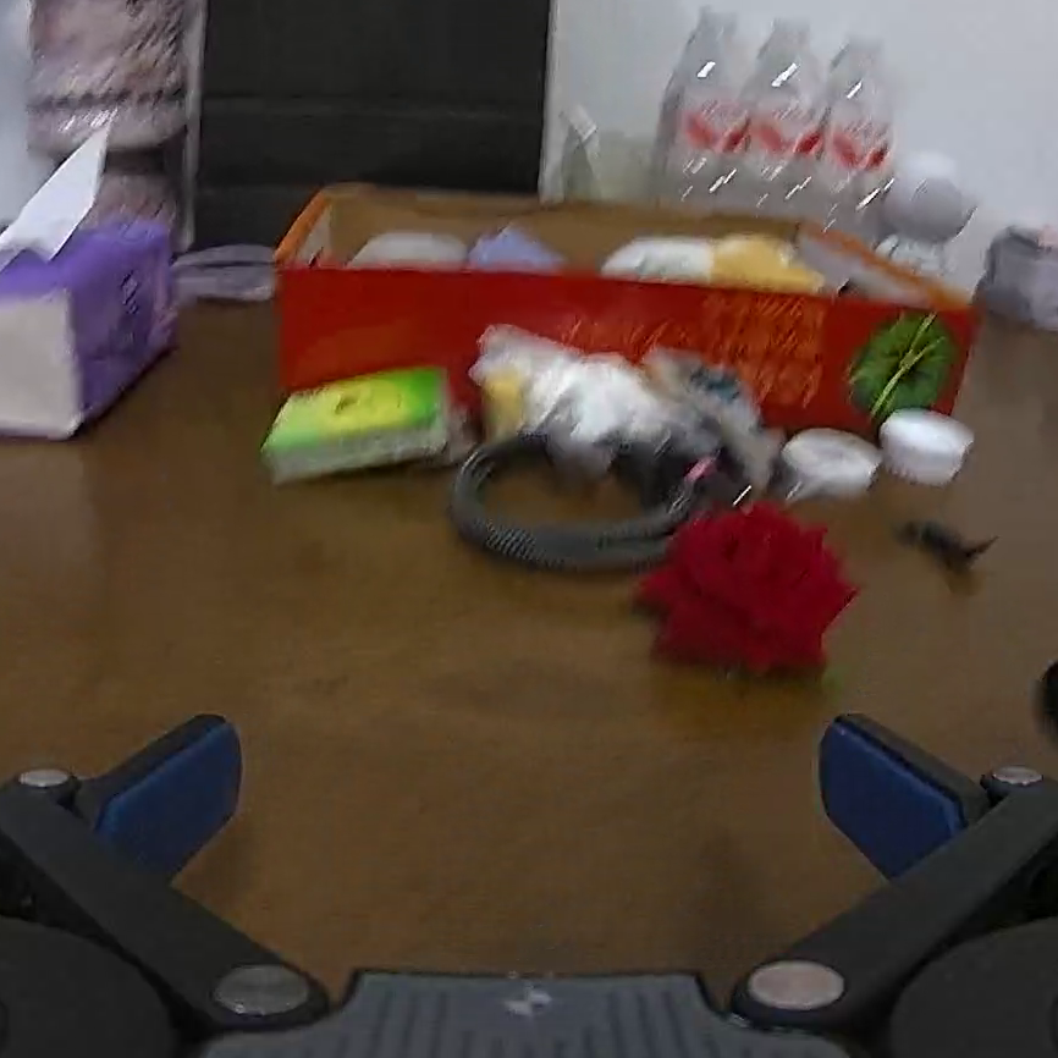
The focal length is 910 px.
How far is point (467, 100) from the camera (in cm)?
59.6
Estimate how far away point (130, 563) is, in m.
0.277
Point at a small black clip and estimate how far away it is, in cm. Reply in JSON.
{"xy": [946, 541], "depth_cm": 32.0}
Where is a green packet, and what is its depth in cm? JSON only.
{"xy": [361, 419], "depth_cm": 33.1}
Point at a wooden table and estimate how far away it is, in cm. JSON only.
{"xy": [169, 634], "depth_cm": 24.5}
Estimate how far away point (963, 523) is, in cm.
34.9
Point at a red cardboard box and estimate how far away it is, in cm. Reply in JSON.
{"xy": [624, 340], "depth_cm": 38.3}
